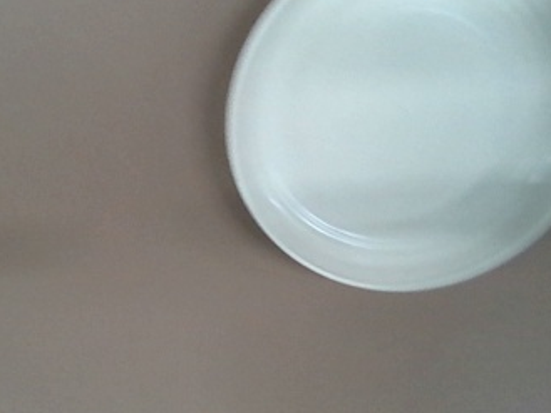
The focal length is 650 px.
Operator: Quick one: depth of the spot at (417, 268)?
Robot: ~393 mm.
Operator: Guess how far the spot at (210, 393) is from the lens.
Robot: ~437 mm.
Operator: So how far away from us is the spot at (325, 32) in this picture?
Robot: ~344 mm.
Operator: How far off is the spot at (432, 303) from whoever took this picture?
Robot: ~420 mm.
Operator: From the camera's point of view, is the spot at (434, 273) more than 920 mm away? Write 1 for yes and 0 for no.
Robot: 0
Operator: Please tell me the depth of the spot at (419, 367) as seen from the camera.
Robot: ~438 mm.
Operator: Would you say the spot at (431, 223) sits under 500 mm away from the camera? Write 1 for yes and 0 for no.
Robot: 1
